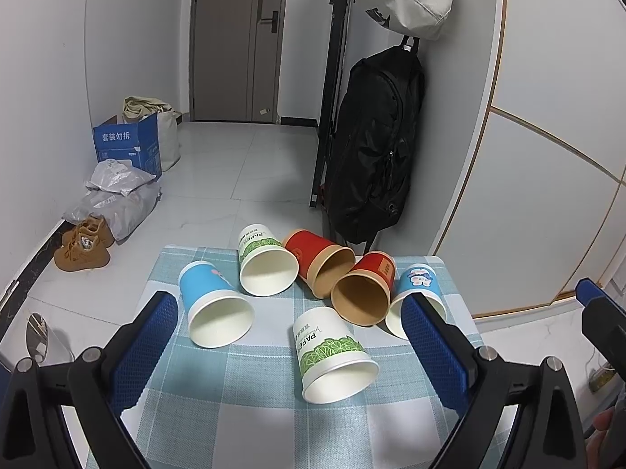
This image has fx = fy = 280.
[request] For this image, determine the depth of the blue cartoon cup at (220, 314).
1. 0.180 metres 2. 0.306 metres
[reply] 2
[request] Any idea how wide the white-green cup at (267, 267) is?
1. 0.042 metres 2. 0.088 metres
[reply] 2
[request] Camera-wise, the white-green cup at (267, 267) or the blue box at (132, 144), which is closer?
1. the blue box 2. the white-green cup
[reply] 2
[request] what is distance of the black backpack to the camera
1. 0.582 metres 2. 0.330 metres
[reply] 1
